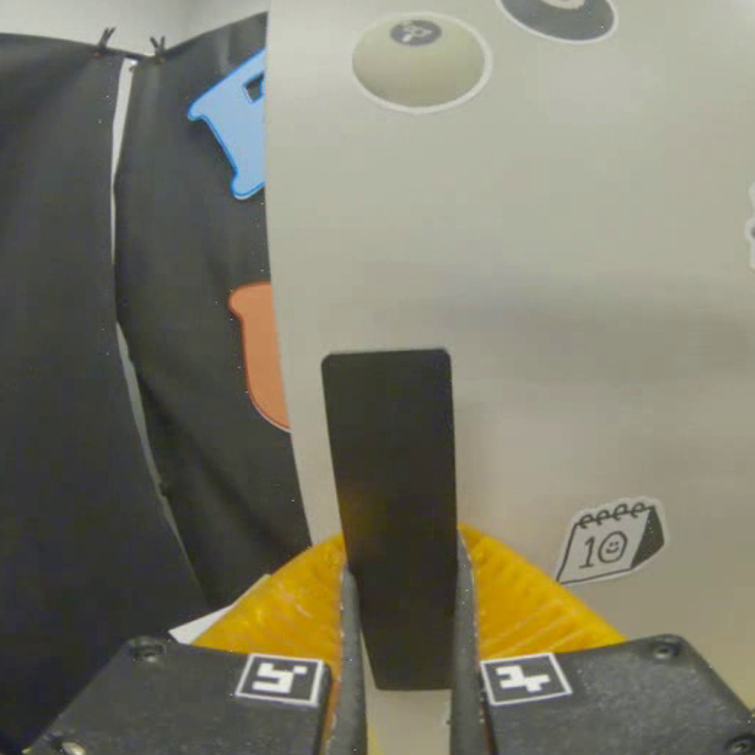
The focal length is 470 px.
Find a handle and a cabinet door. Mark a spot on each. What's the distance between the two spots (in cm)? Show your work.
Handle: at (389, 503), depth: about 12.1 cm
Cabinet door: at (619, 300), depth: about 15.7 cm
Difference across the image: about 10.6 cm
Depth difference = 15.7 - 12.1 = 3.6 cm
Straight-line distance = sqrt(difference across the image^2 + depth difference^2) = sqrt(10.6^2 + 3.6^2) = 11.2 cm
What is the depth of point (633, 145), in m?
0.144
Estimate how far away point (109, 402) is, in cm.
79.2
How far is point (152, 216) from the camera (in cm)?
82.0
